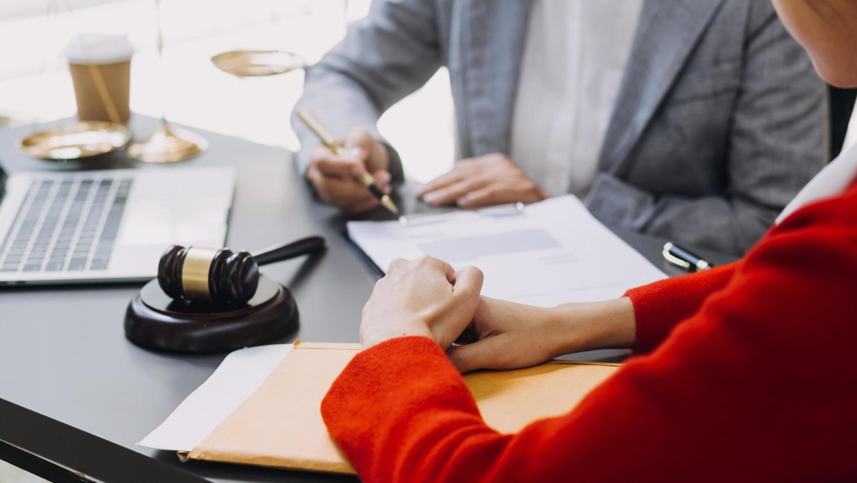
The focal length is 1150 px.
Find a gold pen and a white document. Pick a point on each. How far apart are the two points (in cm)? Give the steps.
Gold pen: at (341, 152), depth ≈ 102.1 cm
White document: at (518, 249), depth ≈ 90.9 cm
Difference across the image ≈ 17.2 cm
Depth difference = 102.1 - 90.9 = 11.2 cm
Distance = √(difference across the image² + depth difference²) = √(17.2² + 11.2²) = 20.5 cm
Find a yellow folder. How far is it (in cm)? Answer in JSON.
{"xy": [314, 373], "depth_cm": 71.5}
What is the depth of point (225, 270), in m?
0.758
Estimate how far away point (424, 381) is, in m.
0.645
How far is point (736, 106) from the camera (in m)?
1.151
